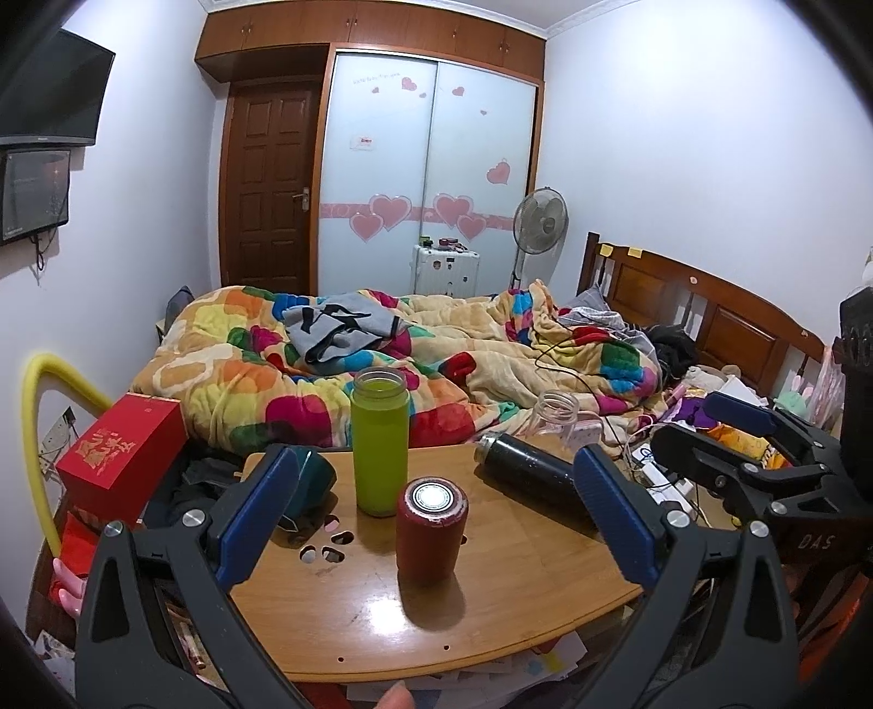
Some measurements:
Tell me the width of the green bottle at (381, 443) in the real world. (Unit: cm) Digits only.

6.0

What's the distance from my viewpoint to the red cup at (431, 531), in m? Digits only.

0.241

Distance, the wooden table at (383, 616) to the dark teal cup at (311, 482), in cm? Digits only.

17.1

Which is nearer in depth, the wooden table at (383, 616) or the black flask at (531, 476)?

wooden table

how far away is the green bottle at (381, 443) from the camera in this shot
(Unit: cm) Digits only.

33.2

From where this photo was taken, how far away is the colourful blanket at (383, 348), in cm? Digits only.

93.0

